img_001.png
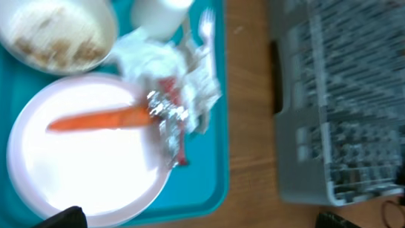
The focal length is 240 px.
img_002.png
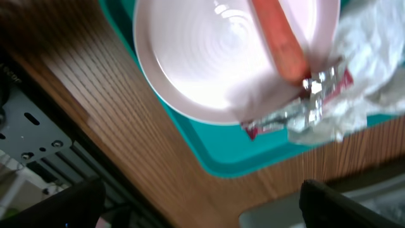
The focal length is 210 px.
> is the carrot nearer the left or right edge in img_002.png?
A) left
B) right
B
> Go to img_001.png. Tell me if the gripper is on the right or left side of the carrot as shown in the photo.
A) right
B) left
A
